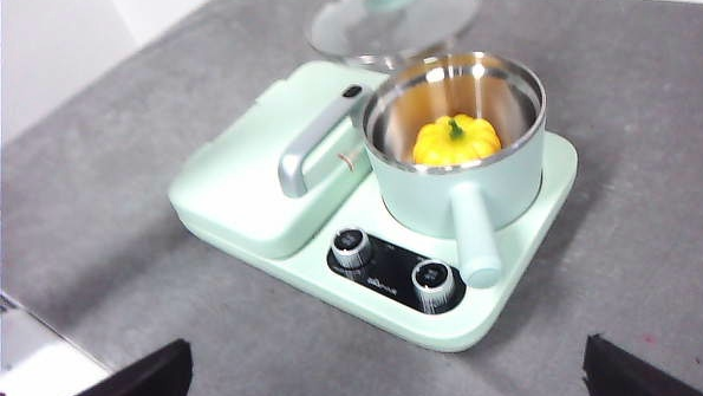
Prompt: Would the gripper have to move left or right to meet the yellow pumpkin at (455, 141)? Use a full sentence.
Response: The lateral correction needed for the yellow pumpkin at (455, 141) is to the right.

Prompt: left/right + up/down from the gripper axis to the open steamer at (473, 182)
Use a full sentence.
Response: To line the gripper up with the open steamer at (473, 182) in its own frame, it should move 6.7 centimeters to the right and 4.7 centimeters down.

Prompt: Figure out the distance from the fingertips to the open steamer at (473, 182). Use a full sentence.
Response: The gap between the jaw tips and the open steamer at (473, 182) is about 31.2 centimeters.

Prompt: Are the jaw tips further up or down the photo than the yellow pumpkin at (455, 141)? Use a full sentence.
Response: In the photo, the jaw tips appear further down.

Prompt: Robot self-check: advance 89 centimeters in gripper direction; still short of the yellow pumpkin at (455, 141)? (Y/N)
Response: N

